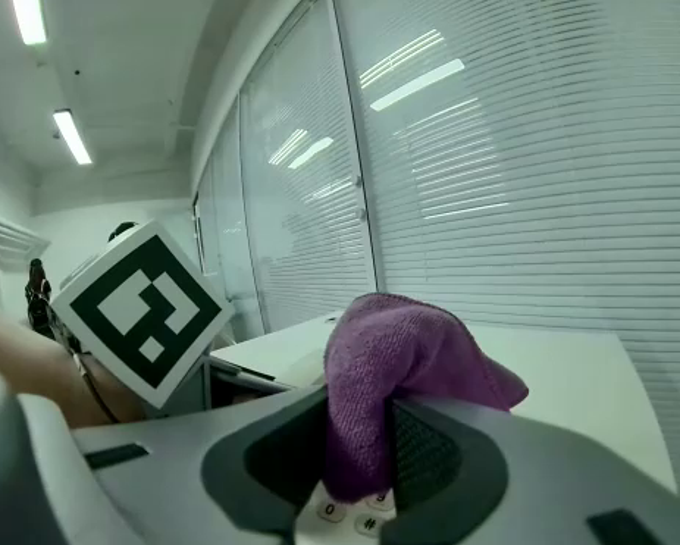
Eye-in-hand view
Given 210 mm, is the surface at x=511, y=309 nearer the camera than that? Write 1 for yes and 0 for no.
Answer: 0
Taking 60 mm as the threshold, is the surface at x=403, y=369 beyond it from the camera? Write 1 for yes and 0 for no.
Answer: 1
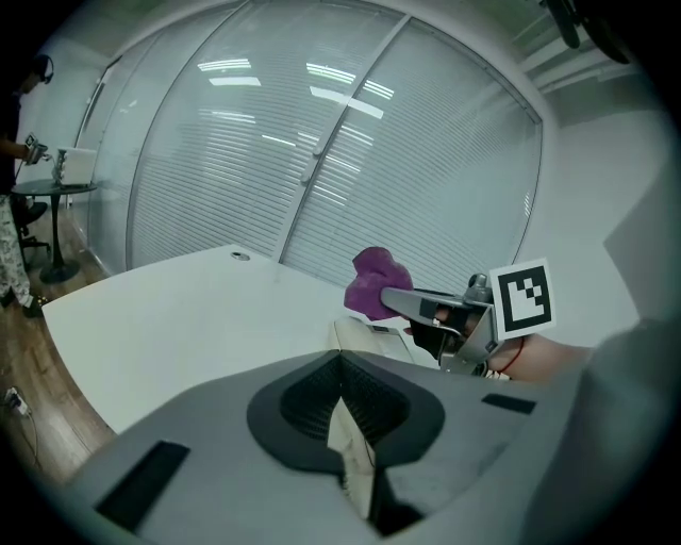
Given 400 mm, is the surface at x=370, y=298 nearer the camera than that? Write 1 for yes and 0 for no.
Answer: 1
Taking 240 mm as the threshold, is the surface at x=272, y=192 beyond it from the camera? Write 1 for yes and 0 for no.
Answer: 1
